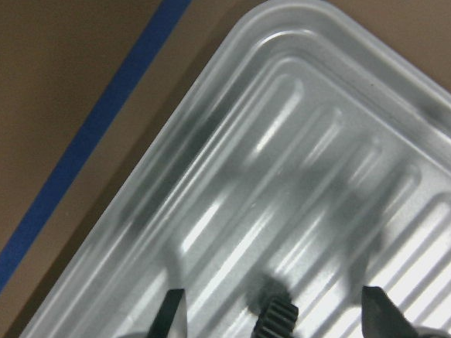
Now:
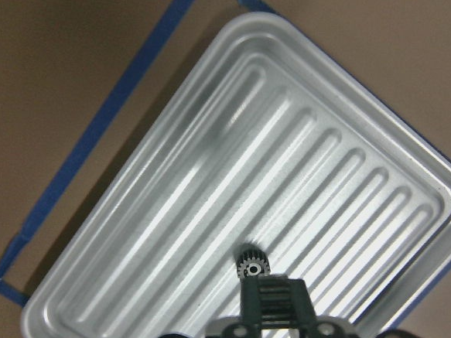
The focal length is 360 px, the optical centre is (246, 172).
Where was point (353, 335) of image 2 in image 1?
on the gripper
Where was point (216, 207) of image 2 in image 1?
[234, 279]
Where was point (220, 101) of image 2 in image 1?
[236, 128]
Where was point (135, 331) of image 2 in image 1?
out of view
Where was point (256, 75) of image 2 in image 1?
[288, 88]
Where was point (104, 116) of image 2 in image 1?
[79, 152]
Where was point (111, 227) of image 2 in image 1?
[89, 304]
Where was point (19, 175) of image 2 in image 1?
out of view
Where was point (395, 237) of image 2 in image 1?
out of view
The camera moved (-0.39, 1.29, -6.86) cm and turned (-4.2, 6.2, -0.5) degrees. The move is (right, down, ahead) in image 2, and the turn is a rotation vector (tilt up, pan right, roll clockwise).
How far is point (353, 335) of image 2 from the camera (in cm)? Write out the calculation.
In image 1: it moves with the camera, so can't triangulate
Depth ≈ 11.5 cm
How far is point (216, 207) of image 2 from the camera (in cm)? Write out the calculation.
In image 1: (234, 279)
Lens distortion: small
Without the rotation = (234, 279) rotated by (4.2, -6.2, 0.5) degrees = (194, 251)
Disparity in y = 251 - 207 = 44 px
Pixels from centre = 251 - 172 = 79 px
Depth = (focal length * move down - pixels from centre * move ahead) / disparity = (360 * 1.29 - 79 * (-6.86)) / 44 = (464.4 - (-541.94)) / 44 = 1006.34 / 44 = 22.9 cm
